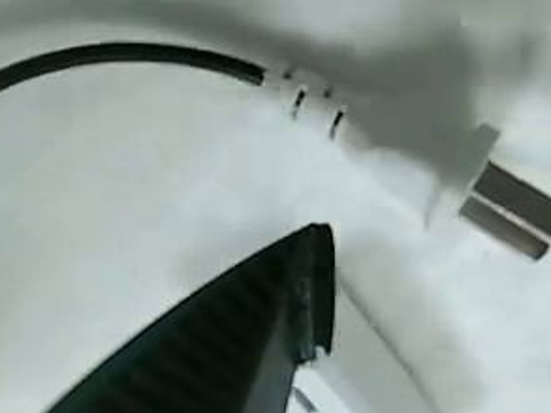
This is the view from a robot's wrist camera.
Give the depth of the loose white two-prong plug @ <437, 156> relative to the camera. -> 0.147 metres
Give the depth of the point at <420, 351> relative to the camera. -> 0.176 metres
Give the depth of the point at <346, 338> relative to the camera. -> 0.178 metres
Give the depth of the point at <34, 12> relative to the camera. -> 0.146 metres
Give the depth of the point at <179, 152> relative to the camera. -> 0.158 metres
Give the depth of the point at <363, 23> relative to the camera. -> 0.137 metres
